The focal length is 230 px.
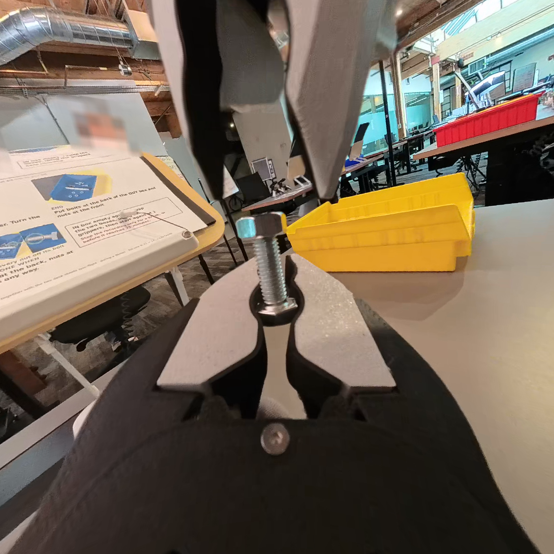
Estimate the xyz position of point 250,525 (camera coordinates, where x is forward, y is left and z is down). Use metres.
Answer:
(0.038, 0.004, 0.041)

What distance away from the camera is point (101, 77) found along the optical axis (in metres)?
3.445

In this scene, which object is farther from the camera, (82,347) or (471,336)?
(82,347)

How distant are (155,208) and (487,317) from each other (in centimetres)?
42.3

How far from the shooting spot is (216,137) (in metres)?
0.096

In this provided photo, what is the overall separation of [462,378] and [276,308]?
212mm

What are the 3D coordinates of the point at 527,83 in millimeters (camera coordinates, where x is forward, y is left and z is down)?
(3741, -4025, -3110)

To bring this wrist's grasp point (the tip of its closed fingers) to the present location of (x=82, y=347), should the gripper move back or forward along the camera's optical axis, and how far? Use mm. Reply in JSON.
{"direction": "forward", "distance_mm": 1249}

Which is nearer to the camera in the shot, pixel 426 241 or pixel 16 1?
pixel 426 241

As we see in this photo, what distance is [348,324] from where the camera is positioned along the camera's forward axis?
3.22 inches

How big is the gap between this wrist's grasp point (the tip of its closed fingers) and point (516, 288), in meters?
0.311

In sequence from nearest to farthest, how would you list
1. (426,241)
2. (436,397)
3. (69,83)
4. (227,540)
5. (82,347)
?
(227,540), (436,397), (426,241), (82,347), (69,83)

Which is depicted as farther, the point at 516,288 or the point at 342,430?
the point at 516,288

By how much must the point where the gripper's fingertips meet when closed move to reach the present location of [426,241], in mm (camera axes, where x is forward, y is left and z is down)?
(190, -213, -40)

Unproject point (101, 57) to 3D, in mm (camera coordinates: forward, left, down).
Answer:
(3013, 2280, -2845)

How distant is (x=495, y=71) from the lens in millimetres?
4955

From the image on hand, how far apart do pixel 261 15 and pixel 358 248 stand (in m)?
0.337

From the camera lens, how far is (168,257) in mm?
275

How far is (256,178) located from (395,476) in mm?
3568

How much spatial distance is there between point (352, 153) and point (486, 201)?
2.458 metres

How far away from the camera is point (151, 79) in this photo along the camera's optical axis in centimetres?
346.4

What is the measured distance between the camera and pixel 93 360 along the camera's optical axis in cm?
206.4

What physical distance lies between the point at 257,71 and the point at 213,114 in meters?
0.037

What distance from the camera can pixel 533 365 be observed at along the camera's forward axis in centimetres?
19.3

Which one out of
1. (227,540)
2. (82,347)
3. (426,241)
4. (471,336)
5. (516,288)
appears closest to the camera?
(227,540)

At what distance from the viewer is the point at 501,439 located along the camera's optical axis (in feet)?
0.518

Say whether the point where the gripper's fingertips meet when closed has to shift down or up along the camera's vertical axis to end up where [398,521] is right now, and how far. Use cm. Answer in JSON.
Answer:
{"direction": "down", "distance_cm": 5.1}
